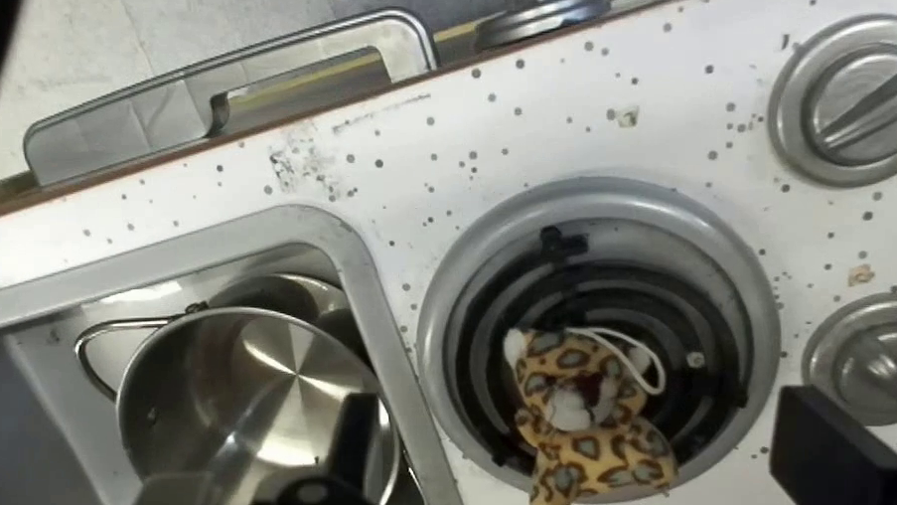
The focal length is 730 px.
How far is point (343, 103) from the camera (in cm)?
25.2
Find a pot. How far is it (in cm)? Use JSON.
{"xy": [239, 376], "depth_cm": 37.0}
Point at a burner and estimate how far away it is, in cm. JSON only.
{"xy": [597, 252], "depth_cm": 25.2}
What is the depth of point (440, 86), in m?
0.24
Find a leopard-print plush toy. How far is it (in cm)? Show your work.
Pixel: (602, 448)
Opposite edges: (576, 335), (604, 492)
Size in the image = sqrt((604 - 576)**2 + (492 - 335)**2) = 159 px
Actual size ~ 5.4 cm
Depth = focal length * actual size / size in the image = 730 * 5.4 / 159 = 24.8 cm
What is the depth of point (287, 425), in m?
0.37
